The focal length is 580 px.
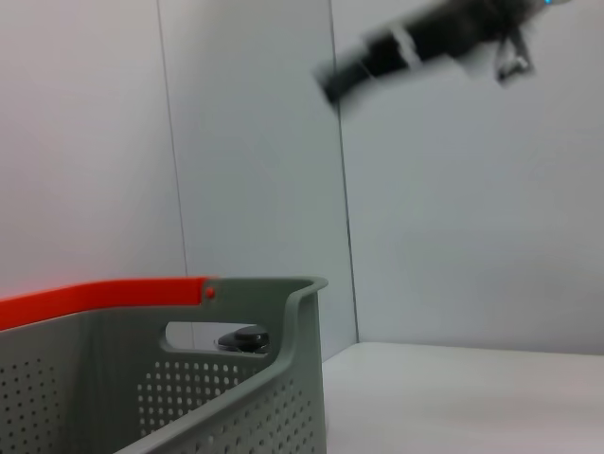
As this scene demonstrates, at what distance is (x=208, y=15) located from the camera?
0.671 metres

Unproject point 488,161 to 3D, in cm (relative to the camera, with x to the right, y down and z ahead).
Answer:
(26.6, -9.3, 83.0)

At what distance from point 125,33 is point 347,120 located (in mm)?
428

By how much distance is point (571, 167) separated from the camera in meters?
0.783

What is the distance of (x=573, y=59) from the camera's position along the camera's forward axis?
767mm

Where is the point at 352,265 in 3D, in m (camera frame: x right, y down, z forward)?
(0.083, 0.064, 0.948)

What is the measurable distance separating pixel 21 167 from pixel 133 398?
0.218 metres

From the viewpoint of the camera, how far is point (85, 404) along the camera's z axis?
500mm

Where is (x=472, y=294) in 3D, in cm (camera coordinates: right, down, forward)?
(25.4, 10.0, 86.5)

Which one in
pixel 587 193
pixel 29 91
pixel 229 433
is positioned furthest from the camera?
pixel 587 193

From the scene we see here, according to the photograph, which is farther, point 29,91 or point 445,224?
point 445,224

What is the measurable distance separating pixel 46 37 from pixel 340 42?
1.675 ft

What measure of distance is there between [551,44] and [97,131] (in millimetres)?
592

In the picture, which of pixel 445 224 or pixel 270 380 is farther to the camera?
pixel 445 224

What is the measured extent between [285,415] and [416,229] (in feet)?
1.929

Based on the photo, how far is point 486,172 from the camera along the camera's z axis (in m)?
0.834

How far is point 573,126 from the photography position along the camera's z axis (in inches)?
30.58

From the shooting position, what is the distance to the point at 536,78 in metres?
0.789

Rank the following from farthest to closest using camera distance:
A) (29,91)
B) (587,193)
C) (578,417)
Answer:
1. (587,193)
2. (578,417)
3. (29,91)

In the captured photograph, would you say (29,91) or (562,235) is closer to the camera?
(29,91)

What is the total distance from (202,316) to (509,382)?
1.400 ft

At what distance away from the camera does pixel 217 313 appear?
0.474 meters

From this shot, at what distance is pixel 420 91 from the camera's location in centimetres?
86.1
